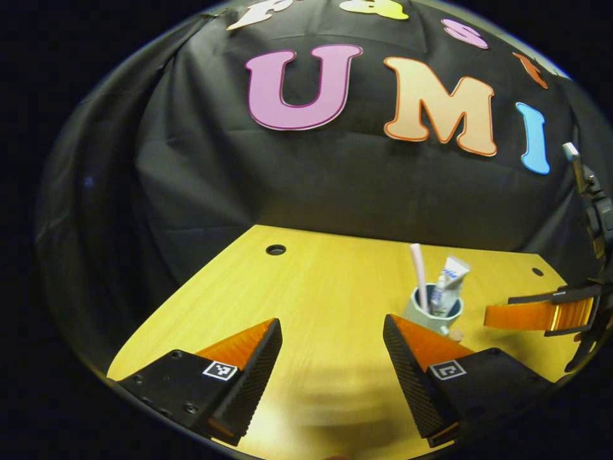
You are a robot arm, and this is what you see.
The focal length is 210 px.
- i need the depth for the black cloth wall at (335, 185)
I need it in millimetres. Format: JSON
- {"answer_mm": 515}
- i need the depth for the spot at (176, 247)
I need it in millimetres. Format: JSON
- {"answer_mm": 623}
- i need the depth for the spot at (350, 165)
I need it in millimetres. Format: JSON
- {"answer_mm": 479}
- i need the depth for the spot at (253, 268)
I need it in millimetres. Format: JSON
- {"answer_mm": 418}
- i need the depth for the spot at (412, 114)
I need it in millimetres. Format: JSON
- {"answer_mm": 368}
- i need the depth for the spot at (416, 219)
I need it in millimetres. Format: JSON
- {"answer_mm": 514}
